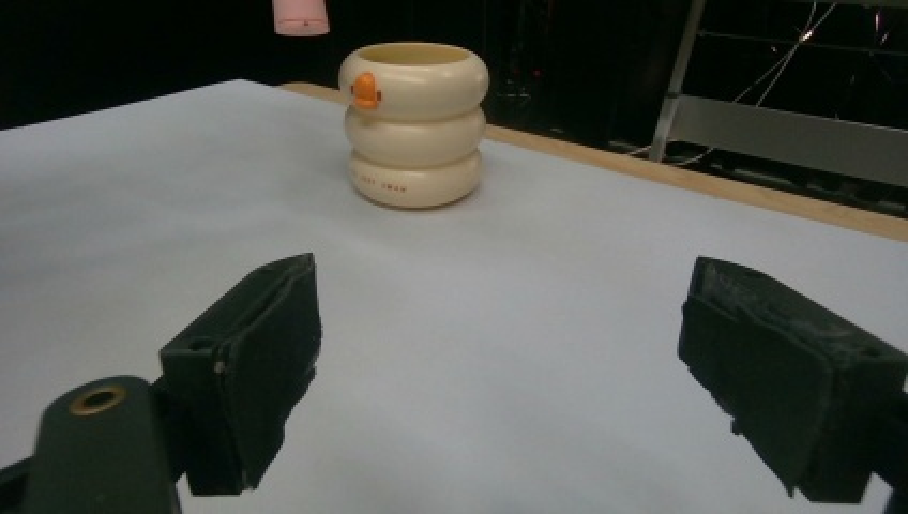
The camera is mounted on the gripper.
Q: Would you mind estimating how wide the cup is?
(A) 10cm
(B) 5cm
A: (A)
